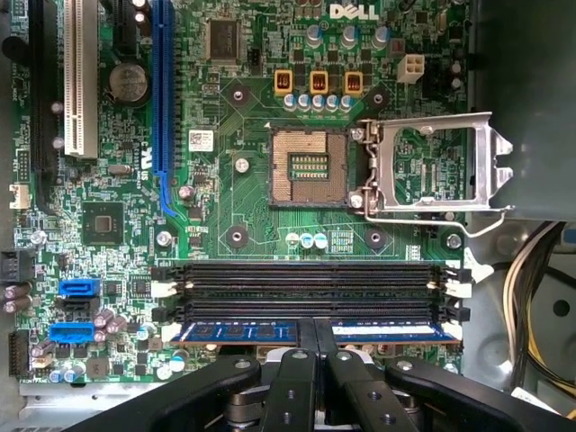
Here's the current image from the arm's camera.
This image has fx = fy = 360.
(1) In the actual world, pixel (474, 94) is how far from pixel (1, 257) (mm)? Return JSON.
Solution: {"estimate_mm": 269}
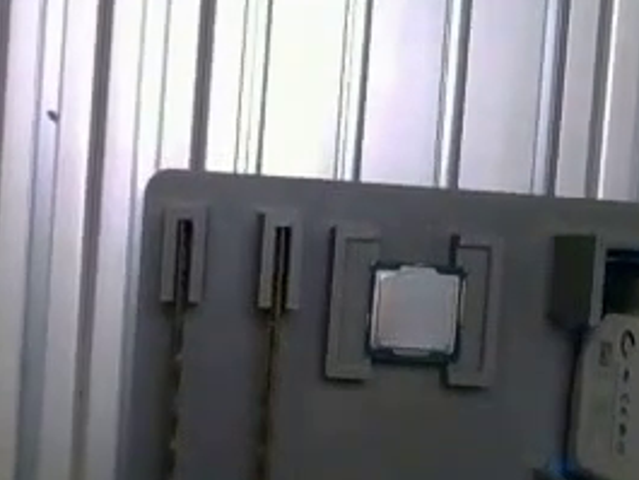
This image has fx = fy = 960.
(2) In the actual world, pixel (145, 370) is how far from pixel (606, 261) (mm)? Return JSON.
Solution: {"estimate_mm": 175}
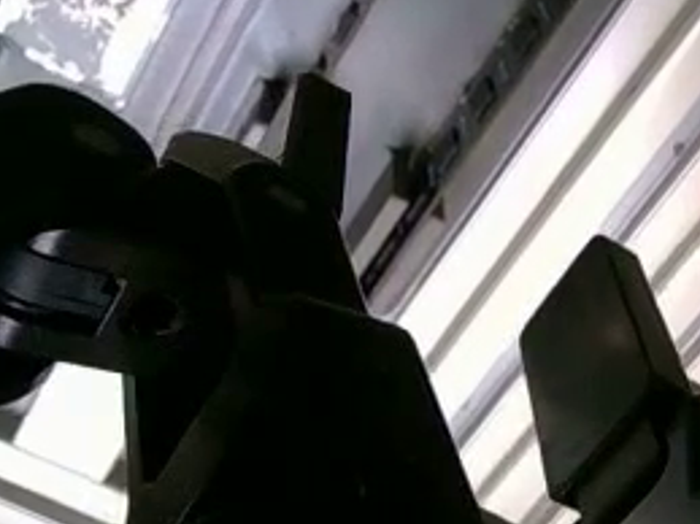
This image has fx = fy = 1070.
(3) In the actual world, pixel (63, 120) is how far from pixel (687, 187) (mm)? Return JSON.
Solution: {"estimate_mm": 203}
